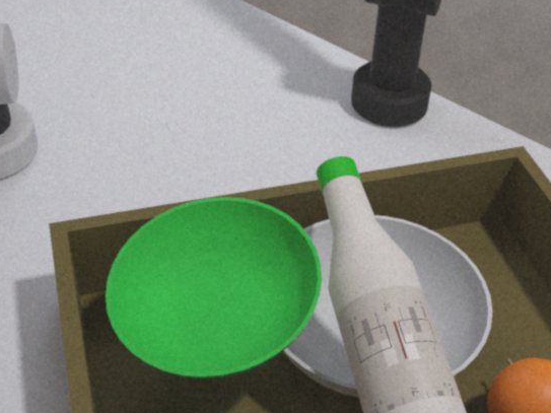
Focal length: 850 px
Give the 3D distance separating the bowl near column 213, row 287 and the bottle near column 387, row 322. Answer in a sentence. The Euclidean distance from the bowl near column 213, row 287 to the bottle near column 387, row 322 measures 6 inches.
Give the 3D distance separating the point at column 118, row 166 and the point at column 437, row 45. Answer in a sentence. The Euclidean distance from the point at column 118, row 166 to the point at column 437, row 45 measures 18 inches.
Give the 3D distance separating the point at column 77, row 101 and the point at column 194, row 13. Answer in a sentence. The Euclidean distance from the point at column 77, row 101 to the point at column 194, row 13 measures 8 inches.
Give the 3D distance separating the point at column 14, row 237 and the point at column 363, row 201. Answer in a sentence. The Euclidean distance from the point at column 14, row 237 to the point at column 363, row 201 measures 13 inches.
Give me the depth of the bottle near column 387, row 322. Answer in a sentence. The distance from the camera to the bottle near column 387, row 322 comes out to 20 inches.
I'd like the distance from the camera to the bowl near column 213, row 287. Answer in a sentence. The distance between the lens and the bowl near column 213, row 287 is 24 inches.
